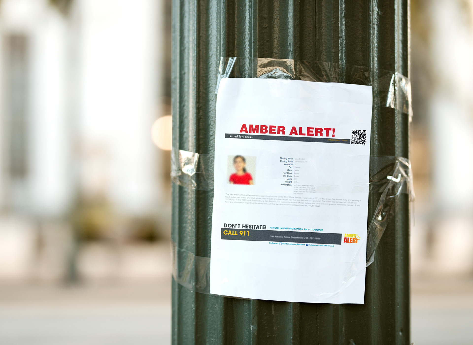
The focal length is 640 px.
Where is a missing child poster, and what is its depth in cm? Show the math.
Location: (291, 190)
Endpoints: (287, 299), (293, 82)
Apparent size = √((293 - 287)² + (299 - 82)²) = 217 px
Physical size ≈ 27.9 cm
Distance = focal length × physical size / apparent size = 640 × 27.9 / 217 = 82.3 cm
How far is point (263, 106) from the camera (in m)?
0.82
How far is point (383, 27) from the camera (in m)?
0.87
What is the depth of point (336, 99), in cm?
82.2
